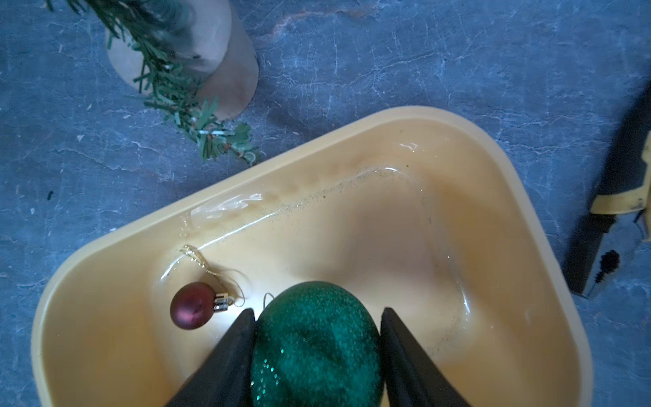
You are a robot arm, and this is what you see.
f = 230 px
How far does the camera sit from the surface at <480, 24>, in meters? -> I'd say 0.171 meters.
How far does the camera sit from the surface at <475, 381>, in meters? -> I'd say 0.148 meters.
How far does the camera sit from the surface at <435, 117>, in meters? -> I'd say 0.103 meters.
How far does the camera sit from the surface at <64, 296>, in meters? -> I'd say 0.113 meters.
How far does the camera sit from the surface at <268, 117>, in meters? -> I'd say 0.176 meters.
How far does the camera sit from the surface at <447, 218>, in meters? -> I'd say 0.159 meters.
